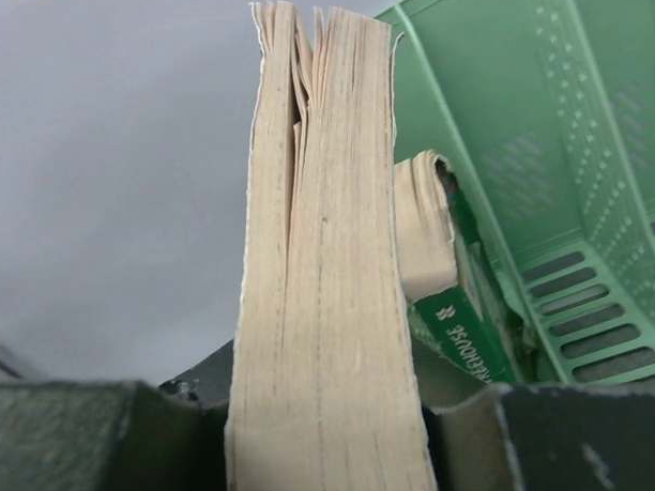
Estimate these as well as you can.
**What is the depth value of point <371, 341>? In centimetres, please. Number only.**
6.2

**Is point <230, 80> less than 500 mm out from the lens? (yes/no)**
yes

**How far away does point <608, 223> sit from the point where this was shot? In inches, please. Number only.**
13.6

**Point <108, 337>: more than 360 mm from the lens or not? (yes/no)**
yes

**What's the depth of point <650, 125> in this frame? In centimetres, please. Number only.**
36.8

